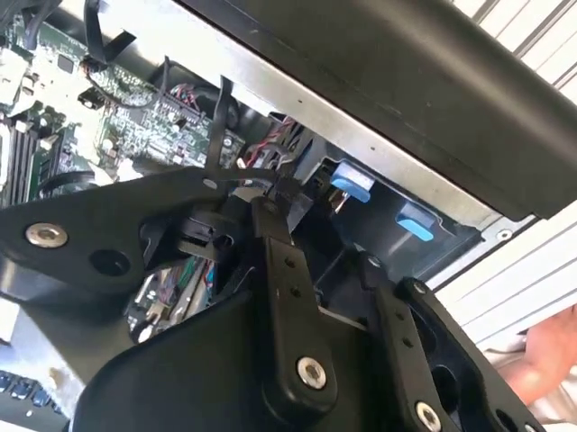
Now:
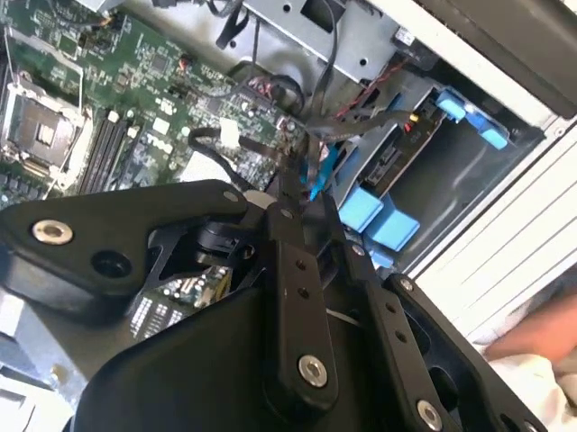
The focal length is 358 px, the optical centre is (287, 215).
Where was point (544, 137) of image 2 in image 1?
[482, 239]
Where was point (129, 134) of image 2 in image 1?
[42, 146]
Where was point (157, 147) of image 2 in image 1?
[83, 157]
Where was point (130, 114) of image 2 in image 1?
[43, 123]
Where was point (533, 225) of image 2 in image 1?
[531, 256]
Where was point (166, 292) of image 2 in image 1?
hidden
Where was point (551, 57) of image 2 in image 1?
[486, 140]
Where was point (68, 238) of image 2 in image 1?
on the gripper
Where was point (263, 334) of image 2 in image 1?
on the gripper
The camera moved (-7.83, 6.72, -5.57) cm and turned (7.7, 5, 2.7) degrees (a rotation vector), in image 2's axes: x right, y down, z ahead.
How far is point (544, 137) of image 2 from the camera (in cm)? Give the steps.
Match in image 1: (482, 239)
Lens distortion: small
Corrected for the turn = (482, 239) rotated by (-7.7, -5, -2.7) degrees = (448, 278)
Disparity in y = 278 - 137 = 141 px
Pixels from centre = 278 - 215 = 63 px
Depth = (focal length × move down - pixels from centre × move ahead) / disparity = (358 × 6.72 - 63 × (-5.57)) / 141 = (2405.76 - (-350.91)) / 141 = 2756.67 / 141 = 19.6 cm
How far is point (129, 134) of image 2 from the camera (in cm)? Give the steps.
Match in image 1: (42, 146)
Lens distortion: small
Corrected for the turn = (42, 146) rotated by (-7.7, -5, -2.7) degrees = (-5, 205)
Disparity in x = -5 - 129 = -134 px
Pixels from centre = -5 - 287 = -292 px
Depth = (focal length × move right - pixels from centre × move ahead) / disparity = (358 × (-7.83) - (-292) × (-5.57)) / (-134) = (-2803.14 - 1626.44) / (-134) = -4429.58 / (-134) = 33.1 cm
